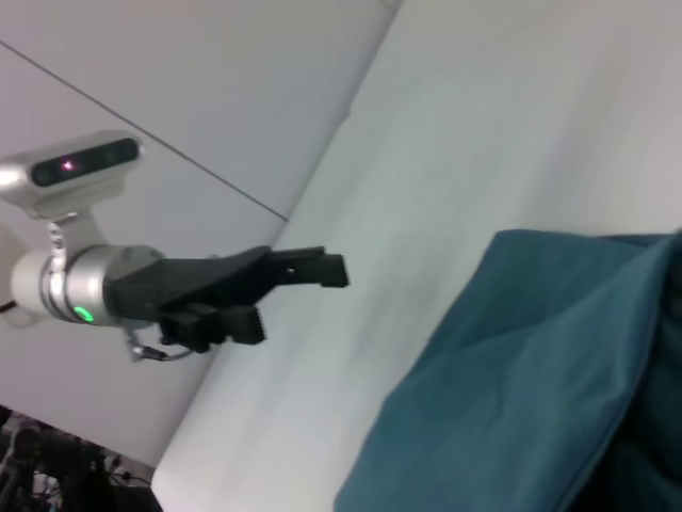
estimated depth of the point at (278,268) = 45 centimetres
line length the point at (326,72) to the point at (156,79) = 26 centimetres
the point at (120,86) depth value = 87 centimetres
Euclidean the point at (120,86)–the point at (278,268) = 55 centimetres
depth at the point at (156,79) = 89 centimetres
